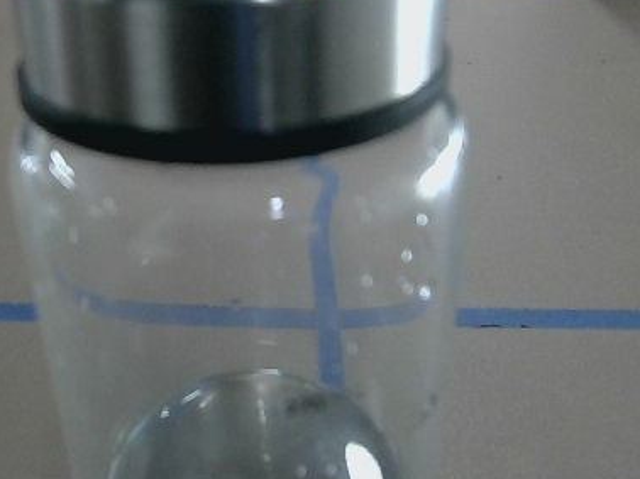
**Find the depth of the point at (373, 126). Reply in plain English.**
The photo places the point at (373, 126) at a depth of 24.2 centimeters.

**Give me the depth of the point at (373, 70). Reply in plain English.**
The point at (373, 70) sits 21.6 centimeters from the camera.

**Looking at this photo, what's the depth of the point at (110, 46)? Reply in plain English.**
The camera sees the point at (110, 46) at a depth of 12.7 centimeters.

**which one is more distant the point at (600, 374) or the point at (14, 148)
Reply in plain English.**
Between the point at (600, 374) and the point at (14, 148), the one lying at greater depth is the point at (14, 148).

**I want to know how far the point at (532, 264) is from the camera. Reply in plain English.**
Looking through the camera, the point at (532, 264) is about 32.1 centimeters away.

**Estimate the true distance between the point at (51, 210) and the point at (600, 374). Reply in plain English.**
The straight-line distance between the point at (51, 210) and the point at (600, 374) is 18.5 centimeters.

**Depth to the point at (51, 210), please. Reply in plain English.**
From the lens, the point at (51, 210) is about 19.2 centimeters away.

